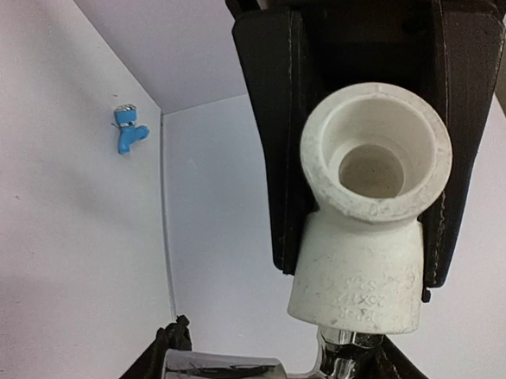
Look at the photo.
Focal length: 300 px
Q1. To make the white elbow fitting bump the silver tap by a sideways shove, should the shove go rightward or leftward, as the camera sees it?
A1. Leftward.

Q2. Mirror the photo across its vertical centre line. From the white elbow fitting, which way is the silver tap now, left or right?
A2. Right.

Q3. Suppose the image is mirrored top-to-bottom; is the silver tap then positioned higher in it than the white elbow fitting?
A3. Yes.

